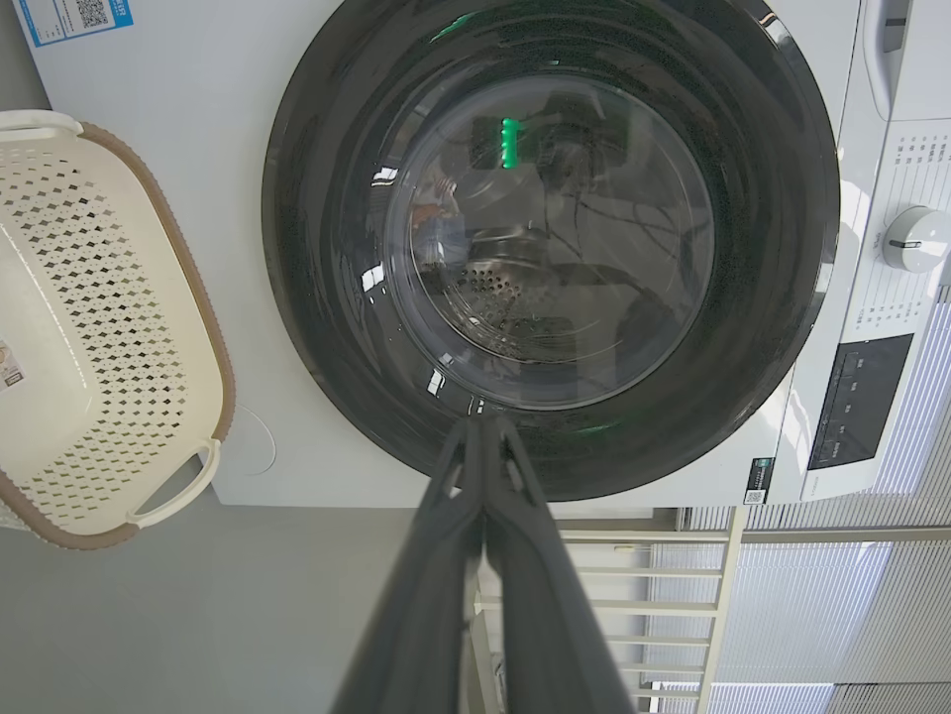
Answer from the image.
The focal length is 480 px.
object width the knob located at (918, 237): 5 centimeters.
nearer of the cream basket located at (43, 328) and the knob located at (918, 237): The knob.
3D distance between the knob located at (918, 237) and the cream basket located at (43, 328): 75 centimeters.
